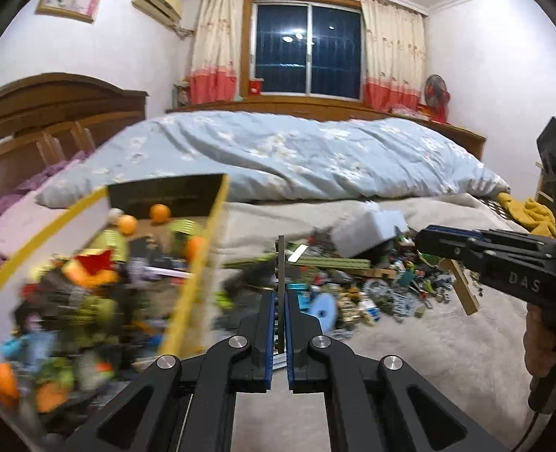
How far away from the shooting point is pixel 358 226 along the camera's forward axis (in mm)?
284

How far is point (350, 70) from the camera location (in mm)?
2309

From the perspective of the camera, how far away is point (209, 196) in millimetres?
471

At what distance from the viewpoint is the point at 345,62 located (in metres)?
2.260

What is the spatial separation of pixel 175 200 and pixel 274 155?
0.310 meters

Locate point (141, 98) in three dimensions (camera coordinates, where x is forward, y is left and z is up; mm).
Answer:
(1458, 1132, 1081)

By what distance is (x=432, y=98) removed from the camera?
1828mm

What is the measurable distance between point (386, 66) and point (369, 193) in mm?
2584

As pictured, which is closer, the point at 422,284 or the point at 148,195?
the point at 422,284

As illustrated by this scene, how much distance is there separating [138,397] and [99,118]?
5.105 feet

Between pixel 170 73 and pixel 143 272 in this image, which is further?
pixel 170 73

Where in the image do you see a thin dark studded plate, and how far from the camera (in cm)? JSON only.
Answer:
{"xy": [281, 282], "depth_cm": 11.9}

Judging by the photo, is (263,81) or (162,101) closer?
(162,101)

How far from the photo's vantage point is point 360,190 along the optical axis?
56.4cm

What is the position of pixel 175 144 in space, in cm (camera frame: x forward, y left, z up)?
(70.3, 34.9, 28.1)

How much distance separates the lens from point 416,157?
64.1 centimetres

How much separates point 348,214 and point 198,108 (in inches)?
88.46

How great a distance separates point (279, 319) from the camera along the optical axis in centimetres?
10.3
